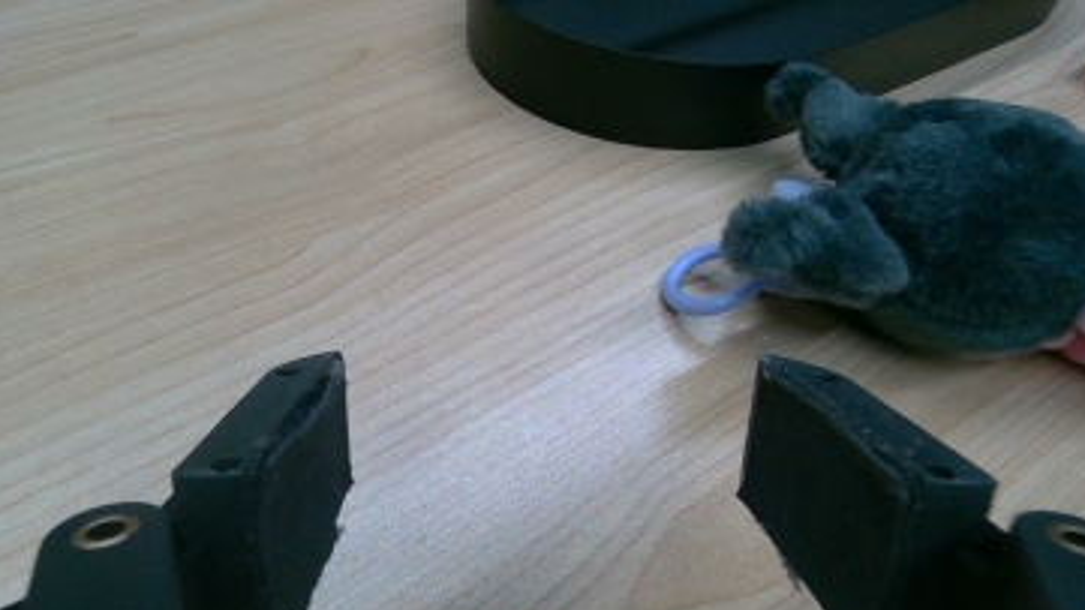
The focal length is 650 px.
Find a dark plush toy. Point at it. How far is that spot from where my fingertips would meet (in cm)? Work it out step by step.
Where the fingertips would meet: pixel (542, 404), depth ~ 11.4 cm
Dark plush toy: pixel (960, 226), depth ~ 14.0 cm
Forward = object depth - fingertip depth = 14.0 - 11.4 = 2.6 cm
Right of the fingertips ~ 9.3 cm
Down from the fingertips ~ -3.7 cm
Straight-line distance = sqrt(forward**2 + right**2 + down**2) = sqrt(2.6**2 + 9.3**2 + (-3.7)**2) = 10.3 cm
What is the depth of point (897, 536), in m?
0.067
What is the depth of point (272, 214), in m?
0.194
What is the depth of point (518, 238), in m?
0.191
